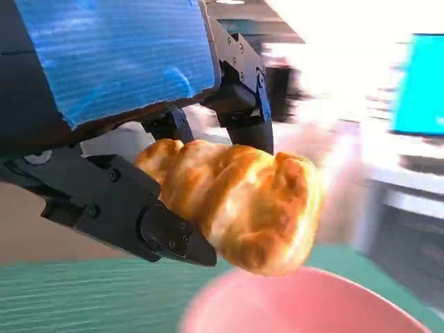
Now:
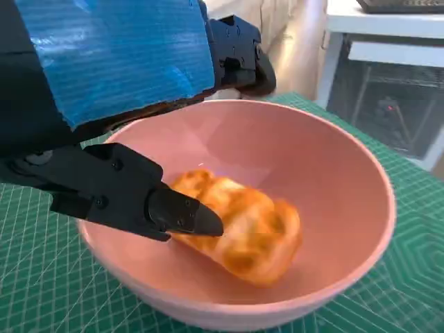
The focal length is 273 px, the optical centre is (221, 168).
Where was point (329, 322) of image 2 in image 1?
out of view
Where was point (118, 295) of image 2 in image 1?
out of view
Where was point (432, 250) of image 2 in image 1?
out of view
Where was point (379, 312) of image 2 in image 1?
out of view
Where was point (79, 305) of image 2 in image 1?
out of view
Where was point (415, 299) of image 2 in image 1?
out of view
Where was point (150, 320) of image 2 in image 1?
out of view
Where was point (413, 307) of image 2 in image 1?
out of view
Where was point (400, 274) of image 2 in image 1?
out of view
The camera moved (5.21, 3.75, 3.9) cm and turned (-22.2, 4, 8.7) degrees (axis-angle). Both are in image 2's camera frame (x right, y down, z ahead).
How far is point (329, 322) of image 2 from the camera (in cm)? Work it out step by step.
In image 1: out of view, so can't triangulate
Estimated depth ≈ 18.9 cm
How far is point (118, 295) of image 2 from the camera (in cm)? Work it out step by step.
In image 1: out of view, so can't triangulate
Estimated depth ≈ 20.3 cm
